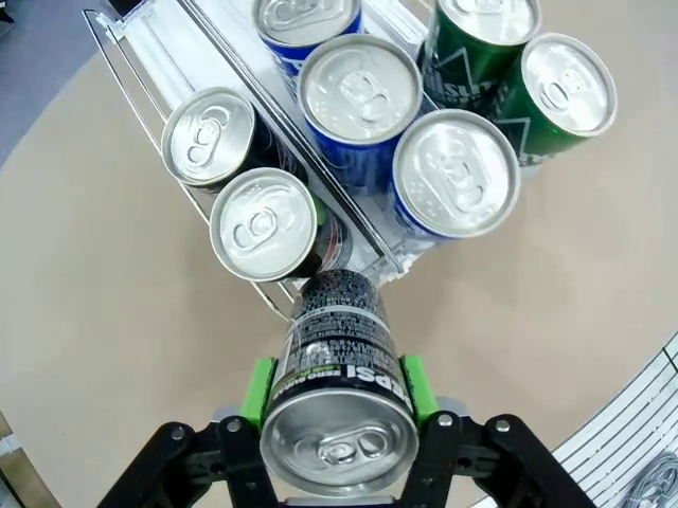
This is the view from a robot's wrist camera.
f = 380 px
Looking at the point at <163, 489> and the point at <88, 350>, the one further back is the point at <88, 350>.
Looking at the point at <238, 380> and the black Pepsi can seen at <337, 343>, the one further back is the point at <238, 380>.
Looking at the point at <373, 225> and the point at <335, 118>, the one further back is the point at <373, 225>.
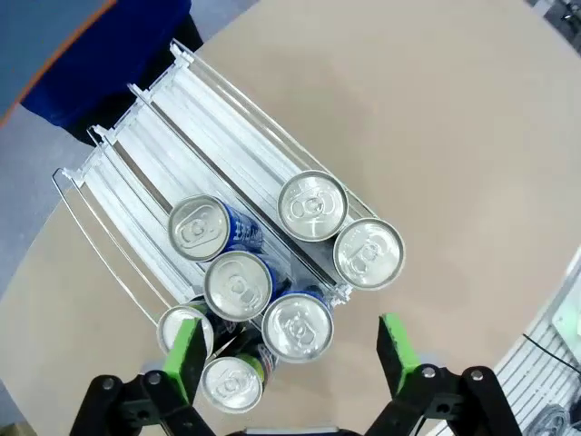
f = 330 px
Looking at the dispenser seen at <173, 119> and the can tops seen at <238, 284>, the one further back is the dispenser.
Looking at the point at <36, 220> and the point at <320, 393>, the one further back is the point at <36, 220>.
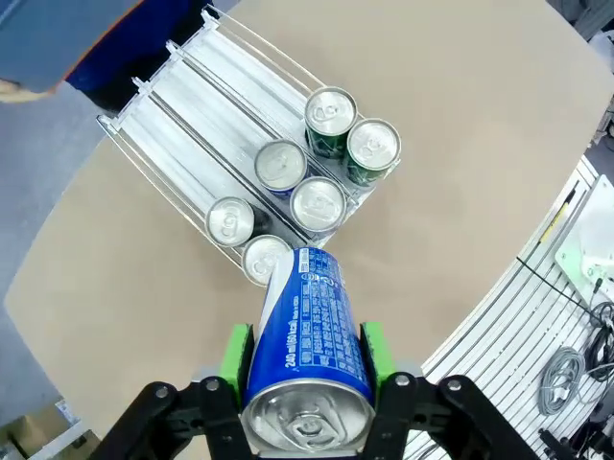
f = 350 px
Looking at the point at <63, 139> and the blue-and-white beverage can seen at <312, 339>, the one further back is the point at <63, 139>.
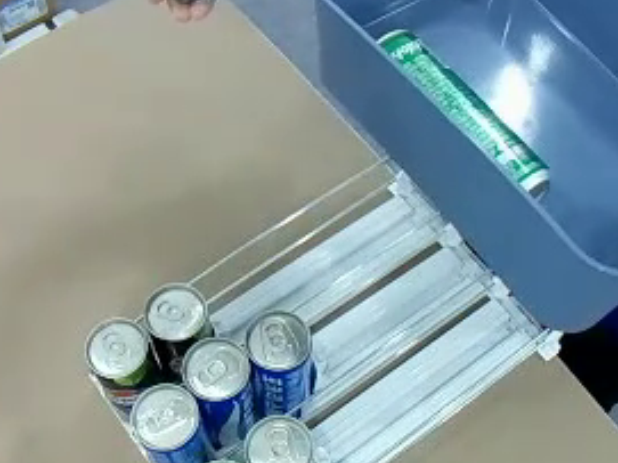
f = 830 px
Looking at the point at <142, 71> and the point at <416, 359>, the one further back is the point at <142, 71>.
